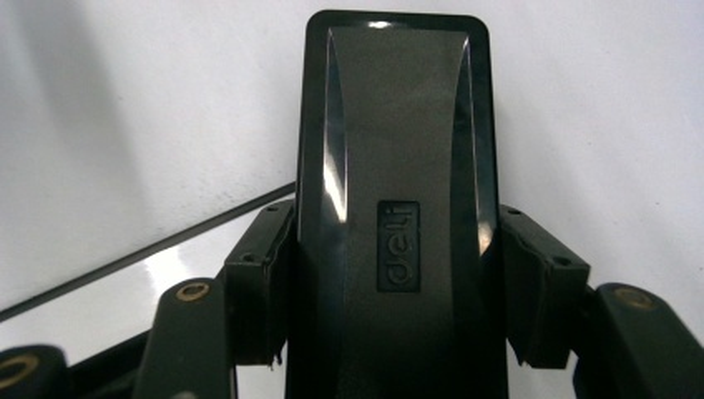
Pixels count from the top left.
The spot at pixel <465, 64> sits 8.4 cm from the camera.
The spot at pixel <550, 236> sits 7.3 cm from the camera.
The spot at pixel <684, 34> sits 14.2 cm from the camera.
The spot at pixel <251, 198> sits 12.0 cm from the camera.
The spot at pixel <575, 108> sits 13.3 cm from the camera.
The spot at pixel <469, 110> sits 8.2 cm from the camera.
